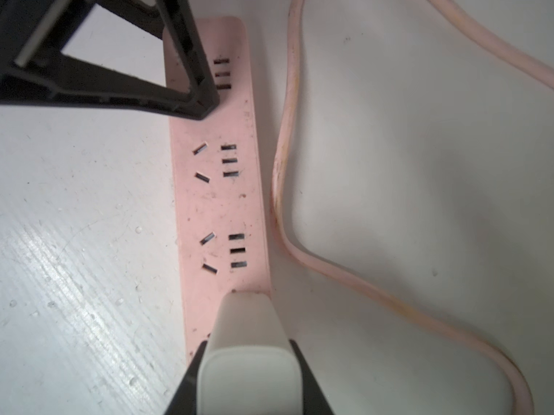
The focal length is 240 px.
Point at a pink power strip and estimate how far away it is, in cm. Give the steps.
Position in the image: (221, 226)
Endpoints: (174, 190), (260, 183)
Size in the image = sqrt((260 - 174)**2 + (190 - 183)**2) = 86 px
True size ~ 3.9 cm
Distance = focal length * true size / size in the image = 240 * 3.9 / 86 = 10.9 cm
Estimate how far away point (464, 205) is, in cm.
13.3
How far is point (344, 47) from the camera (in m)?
0.13
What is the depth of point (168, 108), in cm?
10.3
